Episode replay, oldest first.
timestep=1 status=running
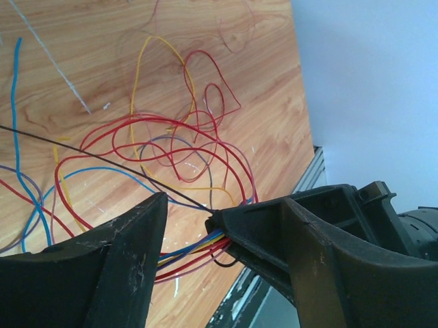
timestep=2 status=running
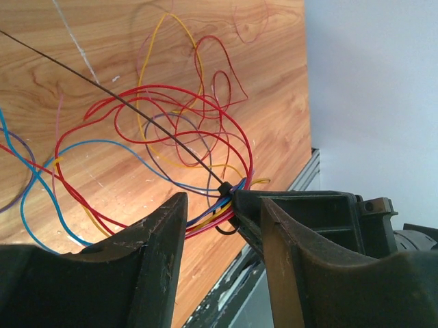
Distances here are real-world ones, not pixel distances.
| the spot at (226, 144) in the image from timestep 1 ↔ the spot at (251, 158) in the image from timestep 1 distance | 82 millimeters. |
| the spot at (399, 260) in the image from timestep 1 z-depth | 60 millimeters. |
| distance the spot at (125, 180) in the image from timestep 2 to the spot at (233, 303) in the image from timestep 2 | 365 millimeters. |
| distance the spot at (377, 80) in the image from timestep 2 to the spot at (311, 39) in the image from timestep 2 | 189 millimeters. |
